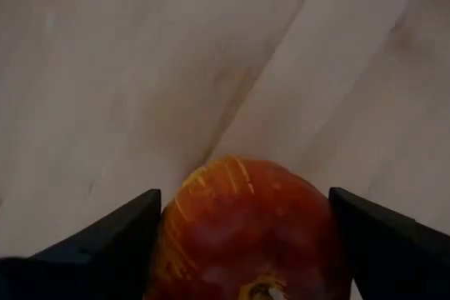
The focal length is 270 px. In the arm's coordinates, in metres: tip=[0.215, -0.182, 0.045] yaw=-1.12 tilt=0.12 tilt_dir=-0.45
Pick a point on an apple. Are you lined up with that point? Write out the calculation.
Apple: at (246, 229)
Spot straight below the gripper: (248, 199)
Error right in the picture: about -0.007 m
Error up in the picture: about 0.009 m, ignoring height (the point only appears below the landing spot because of the viewpoint)
Picture right, in the arm's axes = (cos(yaw), sin(yaw)) = (cos(-1.12), sin(-1.12)) = (0.436, -0.900)
Picture up, in the arm's axes = (-sin(yaw), cos(yaw)) = (0.900, 0.436)
Move = error right * picture right + error up * picture up = -0.007 * (0.436, -0.900) + 0.009 * (0.900, 0.436) = (0.005, 0.010) m
Target = tip + move = (0.215, -0.182) + (0.005, 0.010) = (0.220, -0.172) m
Distance to move = sqrt(0.005^2 + 0.010^2) = 0.011 m
Lined up (within 0.02 m)? 0.011 < 0.02, so yes
